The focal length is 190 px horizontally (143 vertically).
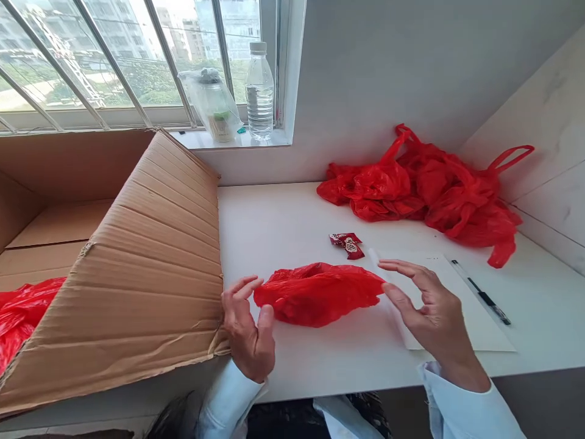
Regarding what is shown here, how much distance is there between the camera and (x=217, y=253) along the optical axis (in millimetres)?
344

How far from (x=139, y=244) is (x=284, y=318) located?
0.261m

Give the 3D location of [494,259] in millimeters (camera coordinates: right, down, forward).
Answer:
(407, 107, 442)

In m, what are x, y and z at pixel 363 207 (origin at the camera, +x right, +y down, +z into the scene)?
(0.170, -0.039, 0.496)

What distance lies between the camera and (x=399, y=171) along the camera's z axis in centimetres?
48.8

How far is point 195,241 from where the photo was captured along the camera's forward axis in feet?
0.987

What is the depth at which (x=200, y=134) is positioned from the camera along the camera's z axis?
56.5 cm

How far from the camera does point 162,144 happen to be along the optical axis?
0.349 meters

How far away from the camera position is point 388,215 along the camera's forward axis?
0.525 metres

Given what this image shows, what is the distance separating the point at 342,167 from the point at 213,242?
1.531 ft

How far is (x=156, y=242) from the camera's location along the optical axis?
222mm

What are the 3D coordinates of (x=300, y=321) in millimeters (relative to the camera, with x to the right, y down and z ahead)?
(11, 211, 305)

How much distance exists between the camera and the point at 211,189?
18.67 inches

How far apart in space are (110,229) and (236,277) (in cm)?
68.9

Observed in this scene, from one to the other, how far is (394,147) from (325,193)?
0.202 m

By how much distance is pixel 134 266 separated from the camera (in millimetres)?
183

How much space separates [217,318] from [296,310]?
0.121 m
